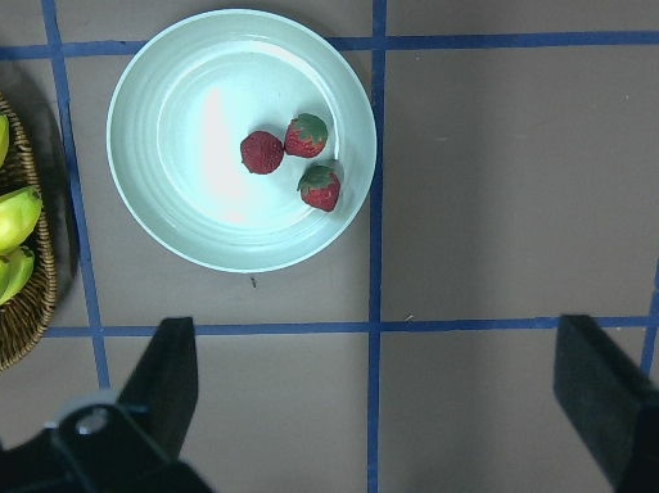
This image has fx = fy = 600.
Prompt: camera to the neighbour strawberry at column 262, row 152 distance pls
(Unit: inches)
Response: approximately 17.0 in

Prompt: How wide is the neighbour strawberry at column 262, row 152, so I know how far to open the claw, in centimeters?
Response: approximately 3.1 cm

